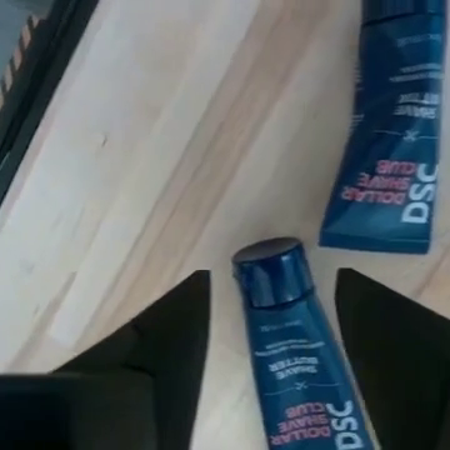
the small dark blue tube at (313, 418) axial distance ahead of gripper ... 2.9 centimeters
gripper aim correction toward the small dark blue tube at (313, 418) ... Right by 1.7 centimeters / down by 7.4 centimeters
